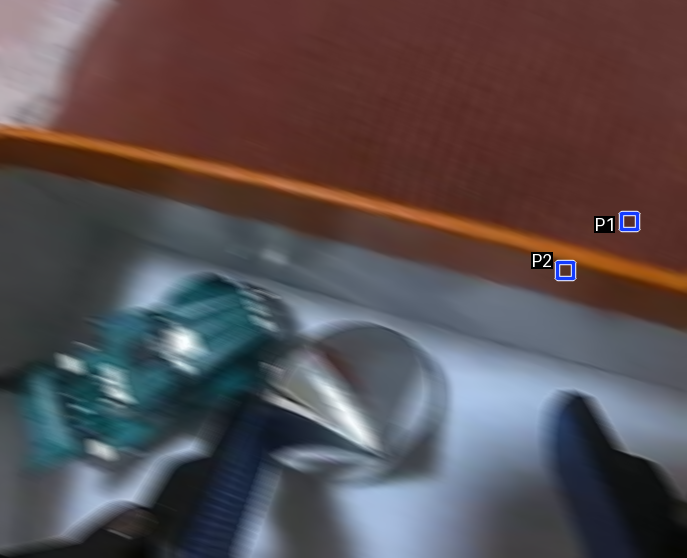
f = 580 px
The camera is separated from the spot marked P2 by 0.07 m.
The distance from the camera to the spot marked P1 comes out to 0.09 m.
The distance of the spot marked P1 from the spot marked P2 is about 0.04 m.
